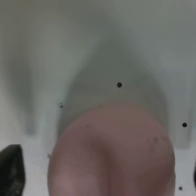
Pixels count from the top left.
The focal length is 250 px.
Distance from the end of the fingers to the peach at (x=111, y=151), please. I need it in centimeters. 1.3
